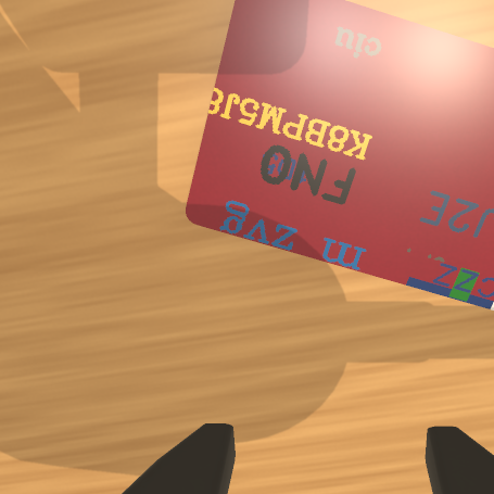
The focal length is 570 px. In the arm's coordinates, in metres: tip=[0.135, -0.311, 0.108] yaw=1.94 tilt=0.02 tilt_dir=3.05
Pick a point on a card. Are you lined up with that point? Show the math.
Card: at (404, 149)
Going straight down, the gripper lands at: (327, 330)
Offset right in the image ≈ 0.016 m
Offset up in the image ≈ 0.044 m
Image right, in the arm's axes = (cos(yaw), sin(yaw)) = (cos(1.94), sin(1.94)) = (-0.361, 0.933)
Image up, in the arm's axes = (-sin(yaw), cos(yaw)) = (-0.933, -0.361)
Move = offset right * image right + offset up * image up = 0.016 * (-0.361, 0.933) + 0.044 * (-0.933, -0.361) = (-0.047, -0.001) m
Goal = tip + move = (0.135, -0.311) + (-0.047, -0.001) = (0.088, -0.312) m
Length of the move = sqrt((-0.047)^2 + (-0.001)^2) = 0.047 m
Lined up (within 0.02 m)? 0.047 >= 0.02, so no
